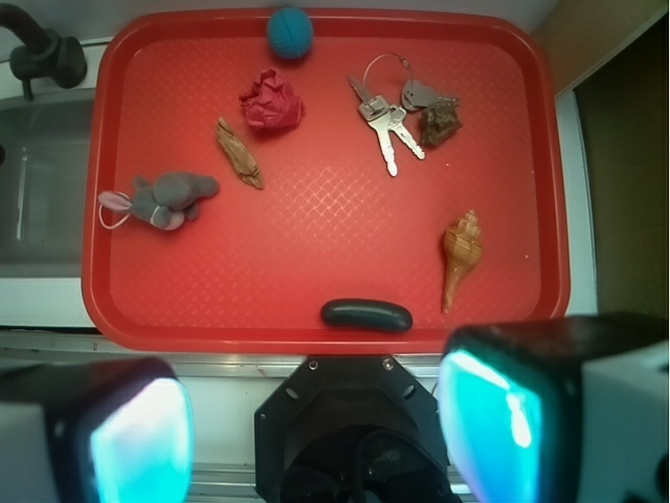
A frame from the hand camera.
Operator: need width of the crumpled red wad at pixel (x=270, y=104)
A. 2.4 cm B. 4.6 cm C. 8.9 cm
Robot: B
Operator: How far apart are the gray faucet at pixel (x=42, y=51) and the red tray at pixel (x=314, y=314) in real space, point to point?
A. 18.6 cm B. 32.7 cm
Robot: B
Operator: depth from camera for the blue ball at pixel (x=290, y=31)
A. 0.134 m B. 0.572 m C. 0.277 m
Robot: C
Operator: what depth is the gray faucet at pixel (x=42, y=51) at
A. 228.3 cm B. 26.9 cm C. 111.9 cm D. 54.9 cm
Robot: B
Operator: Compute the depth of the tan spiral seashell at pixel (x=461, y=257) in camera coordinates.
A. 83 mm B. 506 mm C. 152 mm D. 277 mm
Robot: D
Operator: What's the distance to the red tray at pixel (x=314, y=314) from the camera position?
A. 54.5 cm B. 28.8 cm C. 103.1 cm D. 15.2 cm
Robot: B
